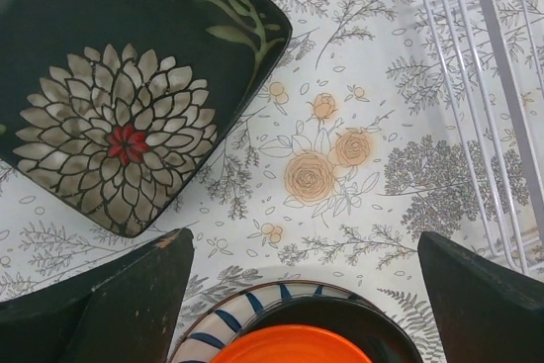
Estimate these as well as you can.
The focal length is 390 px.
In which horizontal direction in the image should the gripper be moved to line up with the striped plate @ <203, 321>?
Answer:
left
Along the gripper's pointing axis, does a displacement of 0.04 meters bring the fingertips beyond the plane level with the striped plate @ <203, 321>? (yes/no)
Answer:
yes
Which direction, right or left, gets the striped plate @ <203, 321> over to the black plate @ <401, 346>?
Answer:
right
